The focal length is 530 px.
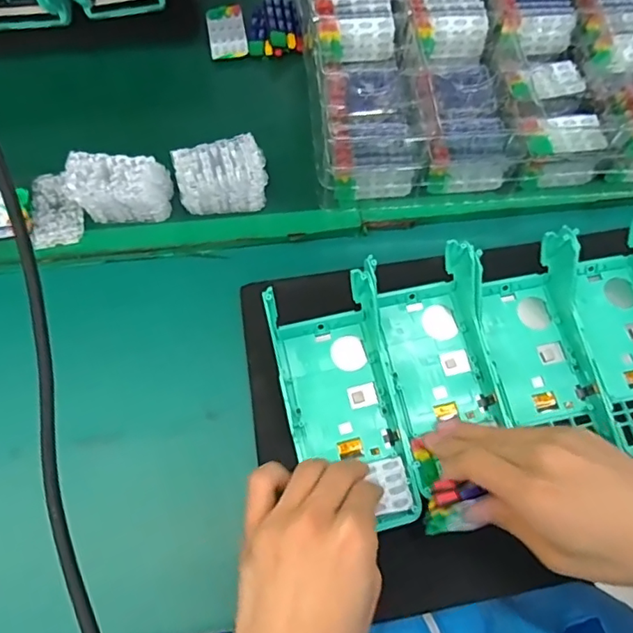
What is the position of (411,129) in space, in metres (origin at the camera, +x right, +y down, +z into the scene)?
(0.080, -0.157, 0.430)

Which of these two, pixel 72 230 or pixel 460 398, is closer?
pixel 460 398

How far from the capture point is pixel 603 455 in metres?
0.292

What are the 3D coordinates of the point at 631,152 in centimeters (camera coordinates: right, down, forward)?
(25.8, -13.5, 41.3)

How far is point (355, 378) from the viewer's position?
1.308 ft

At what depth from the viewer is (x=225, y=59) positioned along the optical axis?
1.670ft

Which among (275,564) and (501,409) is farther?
(501,409)

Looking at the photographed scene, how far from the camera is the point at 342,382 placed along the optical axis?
39.8 cm

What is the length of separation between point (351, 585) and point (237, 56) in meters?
0.465

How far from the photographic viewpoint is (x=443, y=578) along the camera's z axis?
353 millimetres

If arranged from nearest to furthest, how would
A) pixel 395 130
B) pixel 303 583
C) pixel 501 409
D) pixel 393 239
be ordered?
pixel 303 583 < pixel 501 409 < pixel 395 130 < pixel 393 239

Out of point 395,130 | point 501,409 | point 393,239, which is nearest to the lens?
point 501,409

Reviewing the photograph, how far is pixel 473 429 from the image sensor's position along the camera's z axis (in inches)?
13.85

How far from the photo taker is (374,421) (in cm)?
38.8

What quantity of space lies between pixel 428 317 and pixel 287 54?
295 millimetres

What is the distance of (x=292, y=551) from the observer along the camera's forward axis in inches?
11.11

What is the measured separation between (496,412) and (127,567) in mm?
315

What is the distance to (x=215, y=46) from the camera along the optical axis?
0.509m

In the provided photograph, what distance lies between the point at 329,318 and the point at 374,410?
0.077 meters

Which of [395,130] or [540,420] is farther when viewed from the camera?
[395,130]

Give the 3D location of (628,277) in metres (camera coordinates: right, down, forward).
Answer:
(0.258, -0.033, 0.424)

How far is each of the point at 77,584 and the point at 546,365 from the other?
1.091 ft

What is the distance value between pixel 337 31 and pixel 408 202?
0.160 meters
